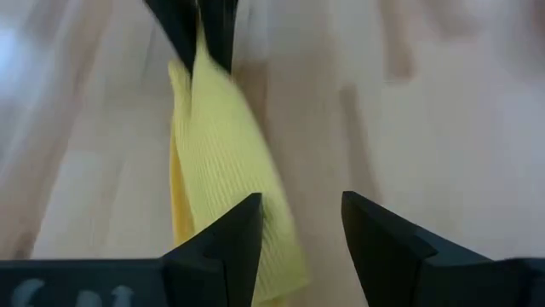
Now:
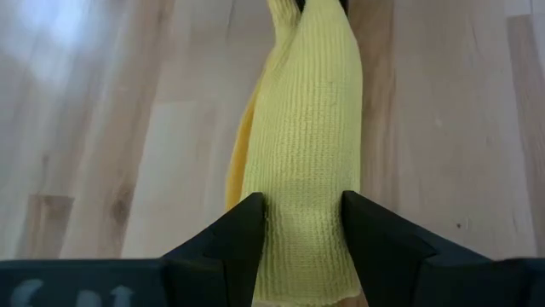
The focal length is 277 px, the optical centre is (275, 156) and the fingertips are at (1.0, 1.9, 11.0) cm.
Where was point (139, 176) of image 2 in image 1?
[42, 223]
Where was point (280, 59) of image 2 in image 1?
[184, 117]
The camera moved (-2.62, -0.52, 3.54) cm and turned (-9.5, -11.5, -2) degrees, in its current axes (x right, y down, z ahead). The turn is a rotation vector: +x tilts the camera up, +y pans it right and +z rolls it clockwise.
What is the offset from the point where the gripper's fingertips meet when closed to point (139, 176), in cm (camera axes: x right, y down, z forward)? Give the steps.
Match in image 1: (42, 223)
Lens distortion: small, but there's too little parallax to triangulate reliably
Estimated depth ≈ 15.2 cm
Right of the camera = (x - centre x) · depth / focal length = (139 - 275) · 15.2 / 277 = -7.5 cm
Down from the camera = (y - centre y) · depth / focal length = (176 - 156) · 15.2 / 277 = 1.1 cm
From the fingertips = (right, down, depth) - fingertips = (-7.5, 1.1, 15.2) - (1.0, 1.9, 11.0) = (-8.5, -0.8, 4.2) cm
If I closed now, would that point be between the fingertips? no
